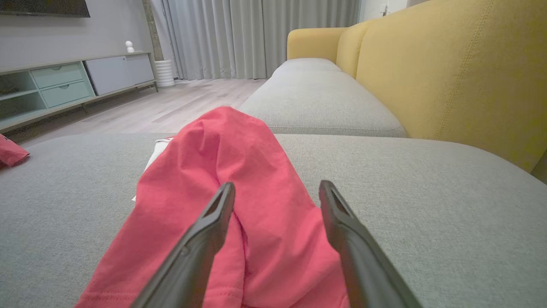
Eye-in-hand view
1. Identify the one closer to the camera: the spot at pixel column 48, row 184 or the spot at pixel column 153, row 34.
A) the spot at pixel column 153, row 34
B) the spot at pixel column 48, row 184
B
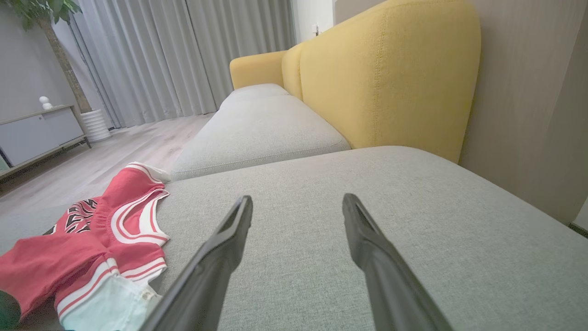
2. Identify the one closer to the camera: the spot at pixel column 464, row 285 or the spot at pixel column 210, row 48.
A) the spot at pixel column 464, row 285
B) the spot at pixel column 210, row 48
A
